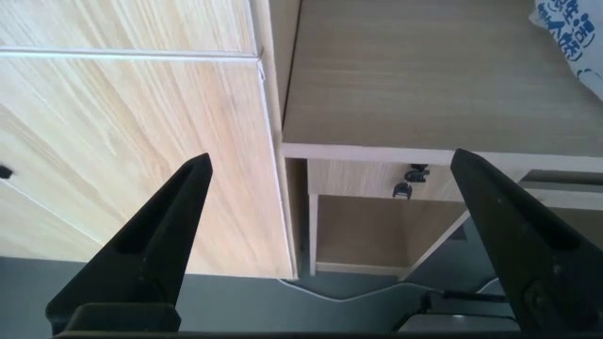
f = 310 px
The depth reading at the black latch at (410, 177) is 0.408 meters.
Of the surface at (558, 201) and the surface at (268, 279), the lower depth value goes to the surface at (558, 201).
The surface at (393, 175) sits 0.438 meters from the camera.
